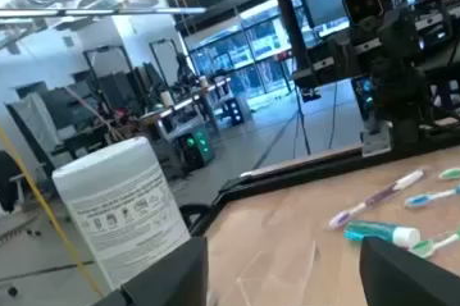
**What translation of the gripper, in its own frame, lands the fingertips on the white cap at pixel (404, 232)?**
163 millimetres to the right, 153 millimetres down, 307 millimetres forward

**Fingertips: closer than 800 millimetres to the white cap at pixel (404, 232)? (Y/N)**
Y

